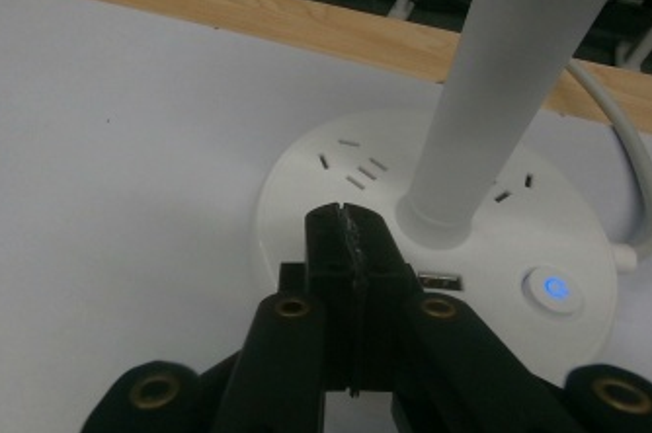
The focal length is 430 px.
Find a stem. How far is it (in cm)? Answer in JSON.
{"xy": [510, 92], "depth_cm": 8.9}
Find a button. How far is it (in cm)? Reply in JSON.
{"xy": [557, 289], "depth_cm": 12.2}
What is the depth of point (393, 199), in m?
0.143
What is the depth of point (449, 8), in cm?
164.3
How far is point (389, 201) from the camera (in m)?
0.142
